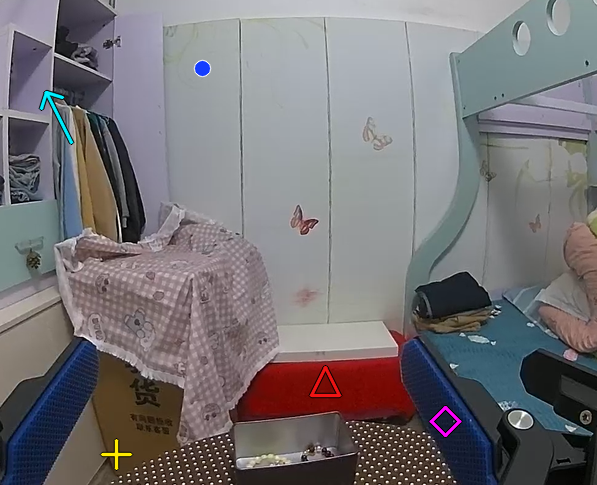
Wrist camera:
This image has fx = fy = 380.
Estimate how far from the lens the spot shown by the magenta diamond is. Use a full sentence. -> The distance from the camera to the spot shown by the magenta diamond is 0.088 m.
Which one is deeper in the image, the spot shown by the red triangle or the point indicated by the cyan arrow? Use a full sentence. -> From the camera's viewpoint, the farther of the point indicated by the cyan arrow and the spot shown by the red triangle is the spot shown by the red triangle.
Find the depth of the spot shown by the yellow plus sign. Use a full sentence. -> The distance between the lens and the spot shown by the yellow plus sign is 1.134 m.
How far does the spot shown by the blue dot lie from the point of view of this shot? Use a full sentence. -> The camera depth at the spot shown by the blue dot is 1.614 m.
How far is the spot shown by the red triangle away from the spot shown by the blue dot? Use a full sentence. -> The Euclidean distance from the spot shown by the red triangle to the spot shown by the blue dot measures 1.505 m.
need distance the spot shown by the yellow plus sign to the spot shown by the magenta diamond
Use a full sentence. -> The 3D distance between the spot shown by the yellow plus sign and the spot shown by the magenta diamond comes to 1.463 m.
